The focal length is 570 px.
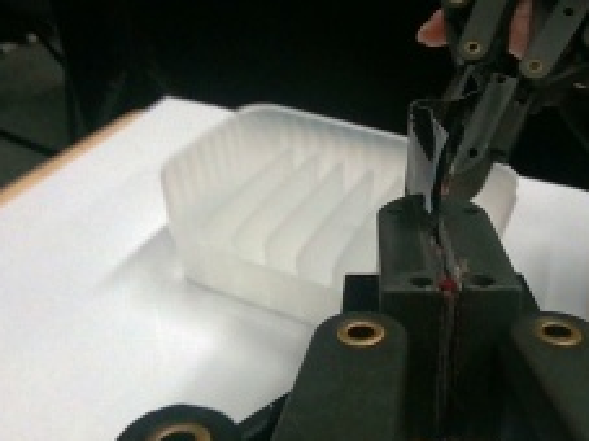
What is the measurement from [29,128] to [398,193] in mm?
1850

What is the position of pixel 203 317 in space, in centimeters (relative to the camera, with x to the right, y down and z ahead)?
(-6.3, 7.0, 41.4)

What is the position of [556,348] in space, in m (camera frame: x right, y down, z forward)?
(0.032, 0.016, 0.065)

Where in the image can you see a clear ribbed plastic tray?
[278, 214]

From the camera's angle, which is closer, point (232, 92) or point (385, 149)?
point (385, 149)

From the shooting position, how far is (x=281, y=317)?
1.349 ft

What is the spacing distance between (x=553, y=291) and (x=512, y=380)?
39.9 cm

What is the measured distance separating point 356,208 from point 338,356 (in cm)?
35.6

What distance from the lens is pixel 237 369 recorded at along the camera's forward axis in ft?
1.237

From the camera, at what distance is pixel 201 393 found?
14.33 inches

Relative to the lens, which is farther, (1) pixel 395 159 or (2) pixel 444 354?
(1) pixel 395 159

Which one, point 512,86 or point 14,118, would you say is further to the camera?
point 14,118

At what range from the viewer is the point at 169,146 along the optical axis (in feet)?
1.995

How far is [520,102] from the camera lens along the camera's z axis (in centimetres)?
18.1

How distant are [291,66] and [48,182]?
2.521ft

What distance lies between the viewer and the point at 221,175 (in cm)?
45.7

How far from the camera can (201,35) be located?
4.341ft

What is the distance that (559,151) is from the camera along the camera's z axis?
116.0 cm

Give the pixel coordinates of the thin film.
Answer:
(421, 146)
